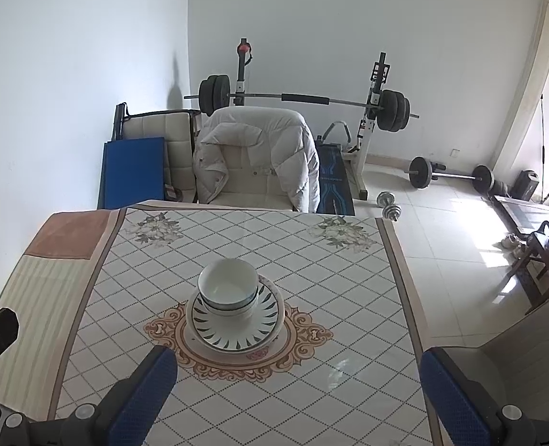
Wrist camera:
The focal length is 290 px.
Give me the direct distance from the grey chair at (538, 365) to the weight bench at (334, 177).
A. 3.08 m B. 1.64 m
B
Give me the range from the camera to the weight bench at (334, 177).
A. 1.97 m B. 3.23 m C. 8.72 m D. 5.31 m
A
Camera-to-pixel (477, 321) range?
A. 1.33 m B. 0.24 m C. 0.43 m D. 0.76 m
A
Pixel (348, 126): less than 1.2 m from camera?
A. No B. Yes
A
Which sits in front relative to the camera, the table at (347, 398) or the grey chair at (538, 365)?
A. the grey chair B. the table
B
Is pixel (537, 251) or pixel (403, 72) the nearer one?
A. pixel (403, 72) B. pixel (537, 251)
B
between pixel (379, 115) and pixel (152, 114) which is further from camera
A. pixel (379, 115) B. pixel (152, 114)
A
